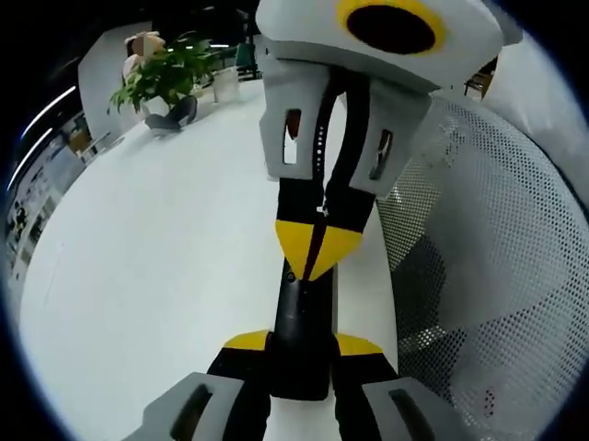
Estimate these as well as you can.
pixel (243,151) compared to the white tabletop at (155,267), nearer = the white tabletop at (155,267)
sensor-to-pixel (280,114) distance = 3.2 in
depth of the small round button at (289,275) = 5.8 in
